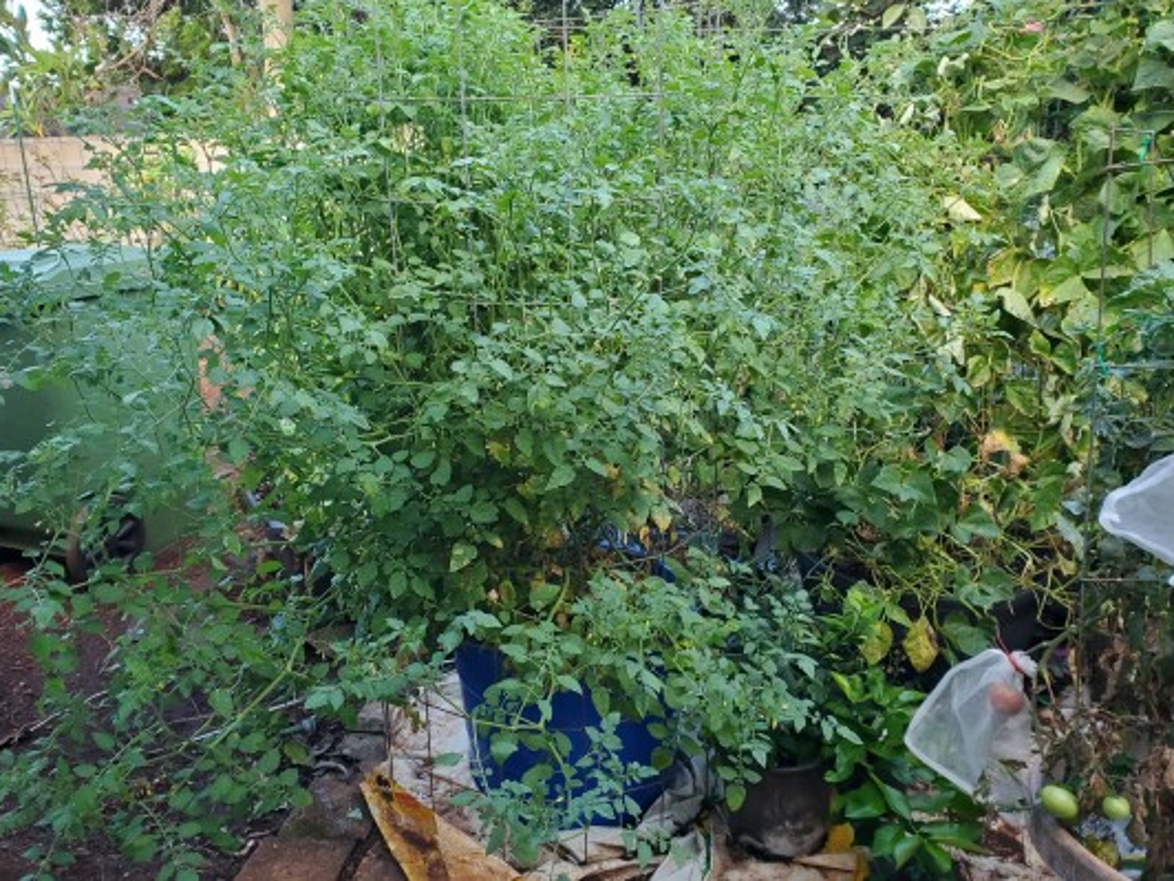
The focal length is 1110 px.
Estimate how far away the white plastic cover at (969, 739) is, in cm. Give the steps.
Endpoints: (997, 648), (997, 809)
Actual size: about 28.1 cm
Size in the image = 809 - 648 = 161 px
Depth = focal length * actual size / size in the image = 1110 * 28.1 / 161 = 193.7 cm
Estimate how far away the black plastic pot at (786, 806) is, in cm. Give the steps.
Endpoints: (728, 817), (830, 817)
Actual size: about 21.3 cm
Size in the image = 830 - 728 = 102 px
Depth = focal length * actual size / size in the image = 1110 * 21.3 / 102 = 231.8 cm
